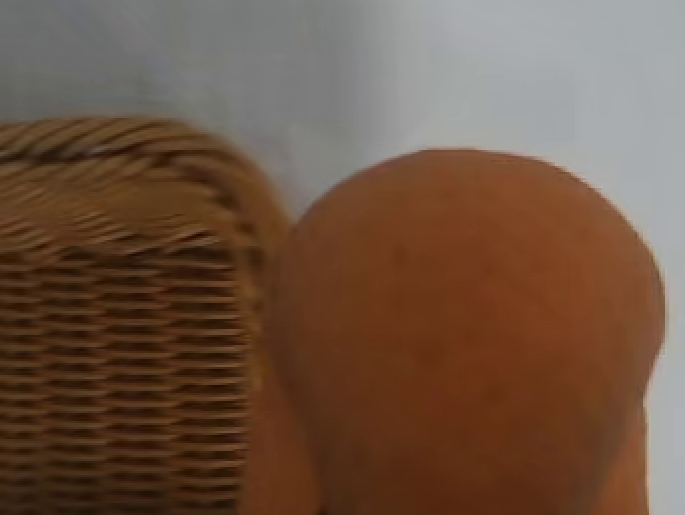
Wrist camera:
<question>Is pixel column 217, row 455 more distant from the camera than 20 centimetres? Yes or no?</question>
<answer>Yes.</answer>
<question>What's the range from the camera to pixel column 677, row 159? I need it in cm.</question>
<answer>About 27.2 centimetres.</answer>
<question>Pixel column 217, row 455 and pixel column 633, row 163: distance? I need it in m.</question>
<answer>About 0.154 metres.</answer>
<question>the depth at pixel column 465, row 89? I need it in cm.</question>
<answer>About 28.9 centimetres.</answer>
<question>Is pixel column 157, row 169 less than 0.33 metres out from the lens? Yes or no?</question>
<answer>Yes.</answer>
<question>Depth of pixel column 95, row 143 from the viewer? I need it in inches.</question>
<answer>About 9.4 inches.</answer>
